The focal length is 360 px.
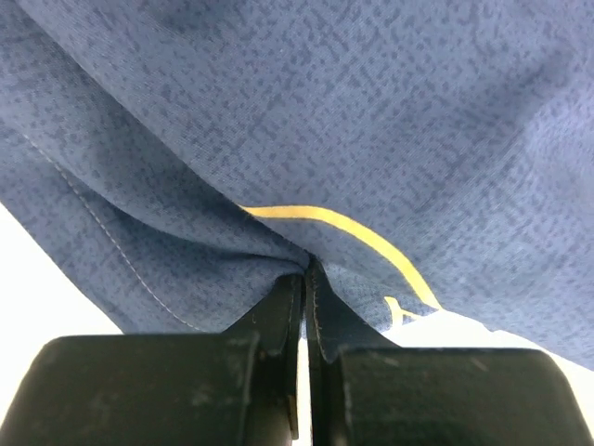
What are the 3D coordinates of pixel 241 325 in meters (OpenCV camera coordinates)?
(-0.014, 0.024, 0.084)

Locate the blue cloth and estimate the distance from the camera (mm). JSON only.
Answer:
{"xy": [325, 111], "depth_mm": 95}

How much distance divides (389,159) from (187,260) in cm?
7.8

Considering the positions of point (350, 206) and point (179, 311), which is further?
point (179, 311)

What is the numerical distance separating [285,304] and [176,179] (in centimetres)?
5.3

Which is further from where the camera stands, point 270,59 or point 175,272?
point 175,272

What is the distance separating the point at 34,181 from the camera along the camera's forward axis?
0.113 metres

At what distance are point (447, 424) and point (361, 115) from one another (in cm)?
8.1

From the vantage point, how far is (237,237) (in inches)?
4.78

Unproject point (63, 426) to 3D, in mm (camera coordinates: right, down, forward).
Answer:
(-20, 17, 29)

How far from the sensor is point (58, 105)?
0.324 ft

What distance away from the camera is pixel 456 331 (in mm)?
192

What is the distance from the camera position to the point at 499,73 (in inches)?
3.96

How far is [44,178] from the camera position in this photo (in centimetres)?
11.4

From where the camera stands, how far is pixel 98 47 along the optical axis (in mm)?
86

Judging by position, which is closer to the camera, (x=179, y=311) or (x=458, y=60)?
(x=458, y=60)

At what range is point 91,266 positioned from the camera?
12.3 centimetres
